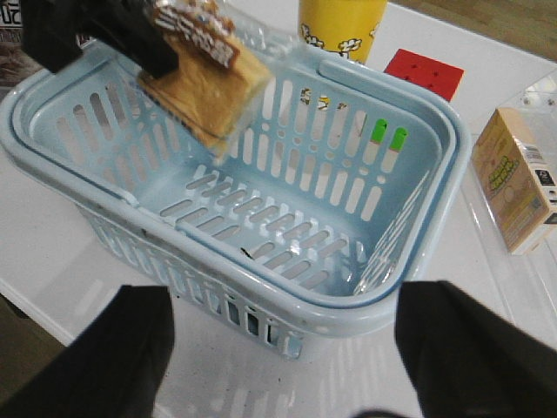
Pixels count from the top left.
(1) Could you work out the distance between the spot at pixel (344, 286) and the spot at pixel (486, 402)?
A: 23.6 cm
B: 37.3 cm
C: 58.9 cm
Solution: B: 37.3 cm
(2) Now find how far the spot at pixel (244, 185) is from the spot at pixel (350, 246).
A: 14.4 cm
B: 27.8 cm
Solution: A: 14.4 cm
(3) Range to the spot at pixel (486, 402)?
A: 23.9 cm
B: 7.4 cm
C: 13.3 cm
Solution: B: 7.4 cm
(4) From the camera, how far is the spot at pixel (344, 286)?
A: 44.0 cm
B: 61.9 cm
Solution: A: 44.0 cm
(5) Range to the spot at pixel (55, 87)?
A: 16.2 cm
B: 33.5 cm
Solution: B: 33.5 cm
